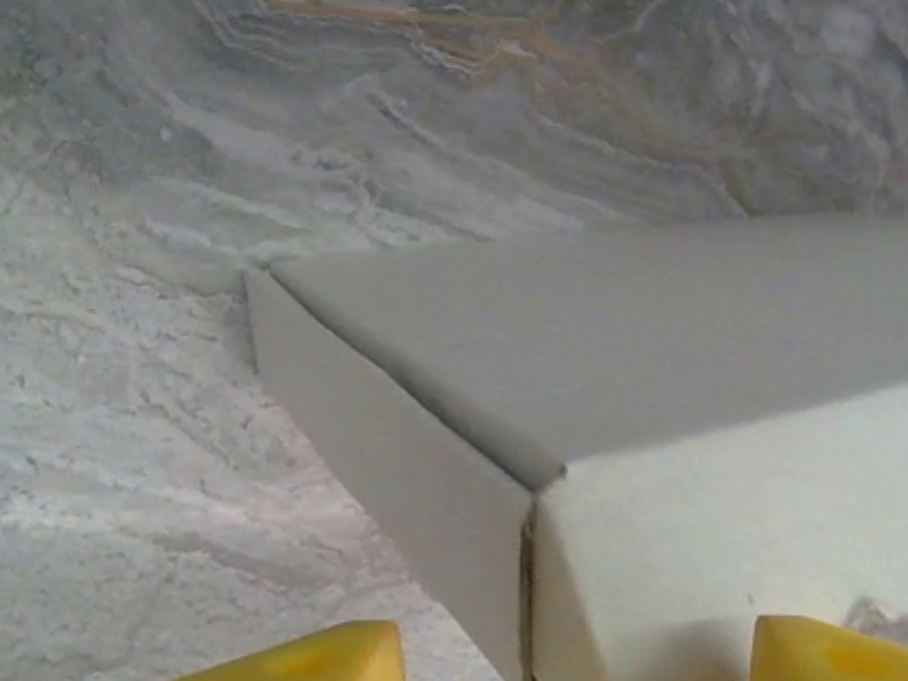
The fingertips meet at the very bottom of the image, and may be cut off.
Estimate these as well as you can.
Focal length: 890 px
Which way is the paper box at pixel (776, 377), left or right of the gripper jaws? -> right
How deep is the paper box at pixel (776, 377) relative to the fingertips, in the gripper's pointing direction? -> 4.4 centimetres
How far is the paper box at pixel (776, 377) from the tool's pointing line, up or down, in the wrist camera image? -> up: 1.1 centimetres
